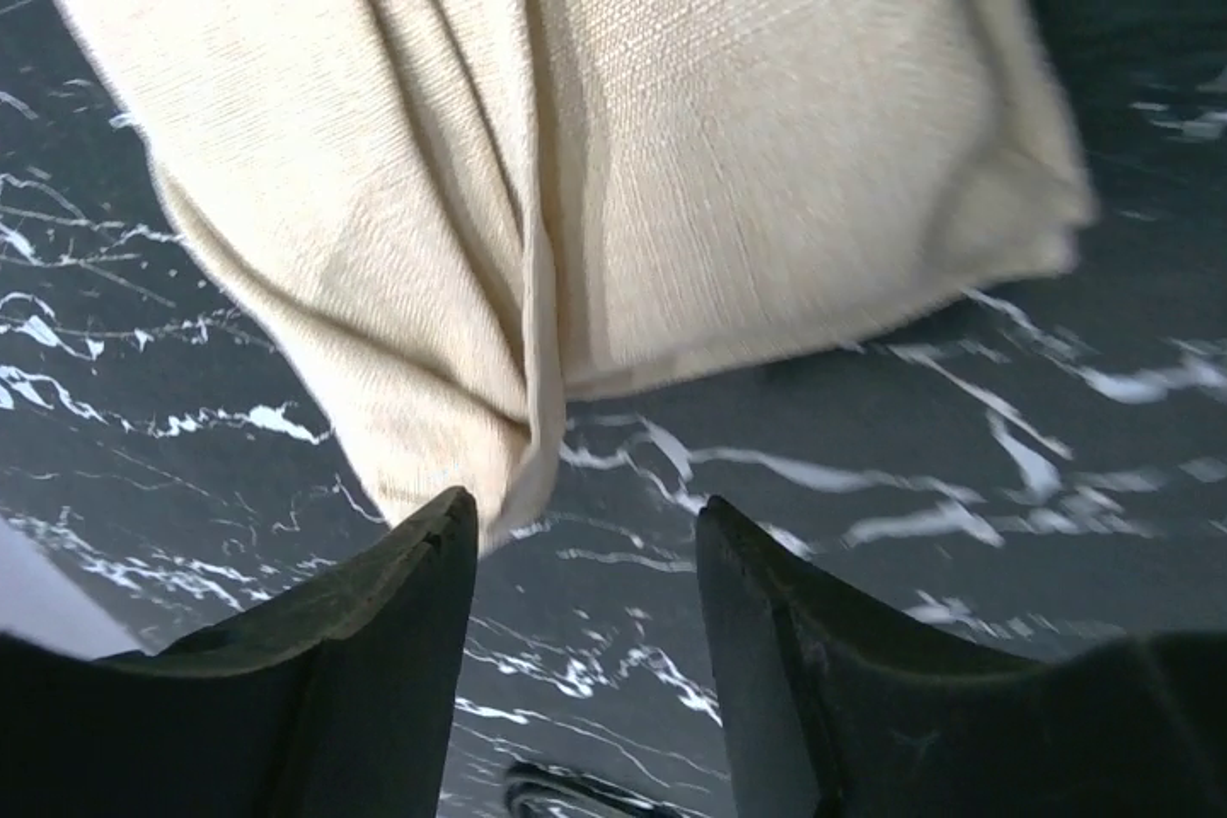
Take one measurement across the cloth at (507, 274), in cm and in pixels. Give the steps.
Real size ~ 15.7 cm
Endpoints: (207, 274), (1040, 274)
Size in pixels = 1040 - 207 = 833 px
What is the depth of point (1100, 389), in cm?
12.4
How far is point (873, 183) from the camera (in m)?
0.10
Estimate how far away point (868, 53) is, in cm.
9.4
